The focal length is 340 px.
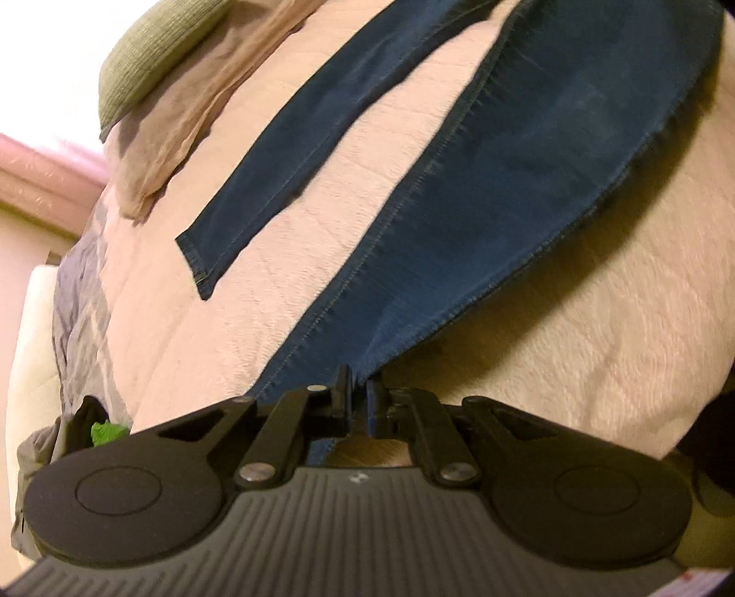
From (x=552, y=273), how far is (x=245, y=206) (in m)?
0.36

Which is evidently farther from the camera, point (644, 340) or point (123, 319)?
point (123, 319)

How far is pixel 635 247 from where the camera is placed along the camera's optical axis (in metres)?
0.15

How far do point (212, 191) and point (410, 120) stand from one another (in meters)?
0.34

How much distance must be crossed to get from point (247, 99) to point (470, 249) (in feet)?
1.82

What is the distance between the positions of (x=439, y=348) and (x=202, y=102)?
68.1cm

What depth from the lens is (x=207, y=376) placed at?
1.161 ft

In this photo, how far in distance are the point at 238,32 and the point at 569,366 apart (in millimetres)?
793

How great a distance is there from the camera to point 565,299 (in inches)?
6.59

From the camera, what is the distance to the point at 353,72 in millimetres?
368

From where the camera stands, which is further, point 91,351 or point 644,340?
point 91,351

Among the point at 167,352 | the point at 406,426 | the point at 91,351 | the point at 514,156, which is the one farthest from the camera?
the point at 91,351

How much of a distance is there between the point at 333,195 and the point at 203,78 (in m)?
0.53

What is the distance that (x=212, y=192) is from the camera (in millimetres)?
470

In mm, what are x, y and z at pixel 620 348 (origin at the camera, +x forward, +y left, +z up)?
(142, -132, -22)

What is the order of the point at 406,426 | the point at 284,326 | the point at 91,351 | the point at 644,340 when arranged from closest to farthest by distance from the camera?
the point at 406,426 < the point at 644,340 < the point at 284,326 < the point at 91,351

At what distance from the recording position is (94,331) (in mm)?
656

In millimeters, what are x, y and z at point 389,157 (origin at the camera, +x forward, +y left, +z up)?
(282, -19, 133)

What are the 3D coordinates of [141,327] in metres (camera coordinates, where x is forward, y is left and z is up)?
(0.509, 0.404, -0.038)

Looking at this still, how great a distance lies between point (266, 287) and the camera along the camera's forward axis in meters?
0.33

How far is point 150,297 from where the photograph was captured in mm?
510

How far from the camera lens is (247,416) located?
8.9 cm

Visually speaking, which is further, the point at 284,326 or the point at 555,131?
the point at 284,326
